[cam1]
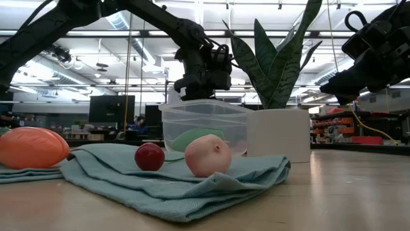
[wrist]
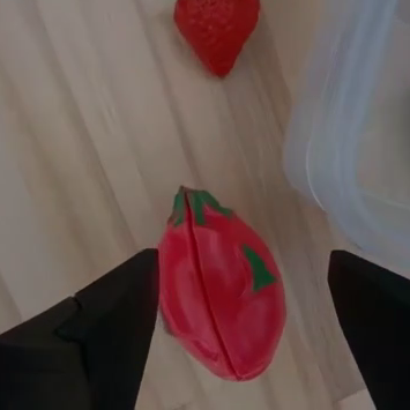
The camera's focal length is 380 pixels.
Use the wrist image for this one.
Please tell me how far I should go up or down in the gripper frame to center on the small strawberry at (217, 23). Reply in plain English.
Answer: About 7.1cm up.
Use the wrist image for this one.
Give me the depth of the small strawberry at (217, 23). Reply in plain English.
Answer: About 13.4cm from the camera.
